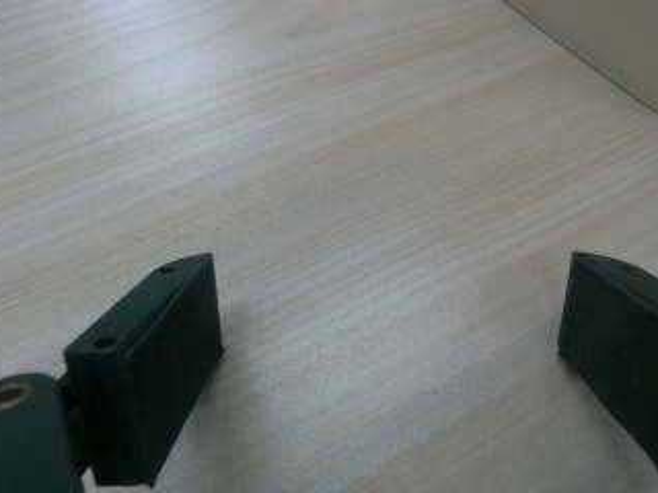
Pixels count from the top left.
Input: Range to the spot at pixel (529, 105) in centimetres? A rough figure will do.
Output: about 14 cm
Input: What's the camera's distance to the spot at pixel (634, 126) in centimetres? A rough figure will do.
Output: about 13 cm
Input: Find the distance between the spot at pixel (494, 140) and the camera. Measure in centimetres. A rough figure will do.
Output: about 13 cm
